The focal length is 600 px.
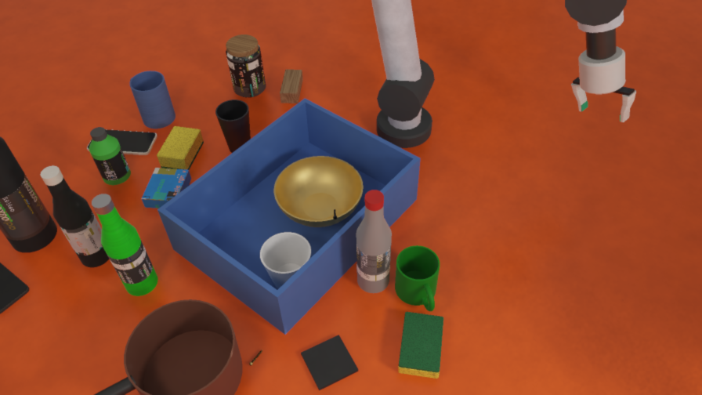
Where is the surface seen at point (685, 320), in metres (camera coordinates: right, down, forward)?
(0.584, 0.214, 1.053)

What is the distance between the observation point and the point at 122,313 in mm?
1086

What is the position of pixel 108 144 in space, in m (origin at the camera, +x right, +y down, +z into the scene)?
(-0.497, -0.108, 1.235)

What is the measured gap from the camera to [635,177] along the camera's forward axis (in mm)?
1282

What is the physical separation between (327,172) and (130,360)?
53.7 centimetres

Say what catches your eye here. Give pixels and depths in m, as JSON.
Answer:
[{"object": "cup", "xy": [237, 127], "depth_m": 1.284}, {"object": "box", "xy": [164, 186], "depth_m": 1.254}, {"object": "bottle", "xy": [374, 245], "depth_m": 0.998}]

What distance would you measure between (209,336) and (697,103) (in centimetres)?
123.4

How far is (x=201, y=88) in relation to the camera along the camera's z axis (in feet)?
4.978

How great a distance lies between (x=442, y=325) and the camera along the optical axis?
102.4 centimetres

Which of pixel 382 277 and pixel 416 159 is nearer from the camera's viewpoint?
pixel 382 277

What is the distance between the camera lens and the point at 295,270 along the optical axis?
1.041 meters

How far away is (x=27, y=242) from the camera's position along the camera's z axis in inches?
45.64

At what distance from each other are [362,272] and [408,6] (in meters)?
0.514

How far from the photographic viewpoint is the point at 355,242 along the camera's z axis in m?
1.104

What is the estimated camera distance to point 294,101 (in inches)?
57.62

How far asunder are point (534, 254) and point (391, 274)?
0.280m

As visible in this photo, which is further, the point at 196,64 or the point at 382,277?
the point at 196,64
